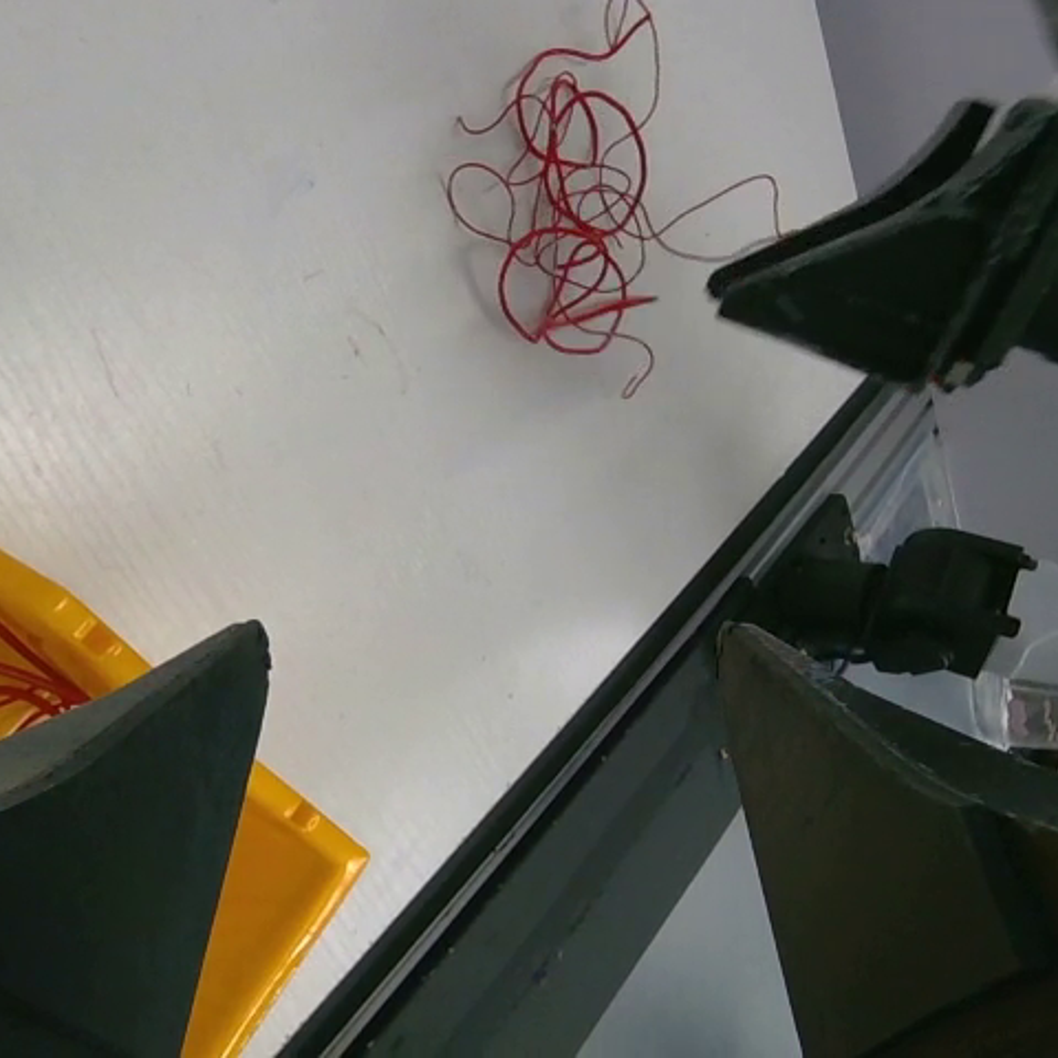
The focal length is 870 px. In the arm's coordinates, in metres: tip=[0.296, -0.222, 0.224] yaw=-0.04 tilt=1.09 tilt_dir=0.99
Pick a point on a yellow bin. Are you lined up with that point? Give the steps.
Yellow bin: at (296, 865)
Spot straight below the gripper: (75, 585)
Offset right in the image ~ 0.047 m
Offset up in the image ~ -0.091 m
Image right, in the arm's axes = (cos(yaw), sin(yaw)) = (cos(-0.04), sin(-0.04)) = (0.999, -0.040)
Image up, in the arm's axes = (-sin(yaw), cos(yaw)) = (0.040, 0.999)
Move = offset right * image right + offset up * image up = 0.047 * (0.999, -0.040) + (-0.091) * (0.040, 0.999) = (0.043, -0.093) m
New position = tip + move = (0.296, -0.222) + (0.043, -0.093) = (0.339, -0.315) m
Length of the move = sqrt(0.043**2 + (-0.093)**2) = 0.102 m
Lined up (within 0.02 m)? 0.102 >= 0.02, so no
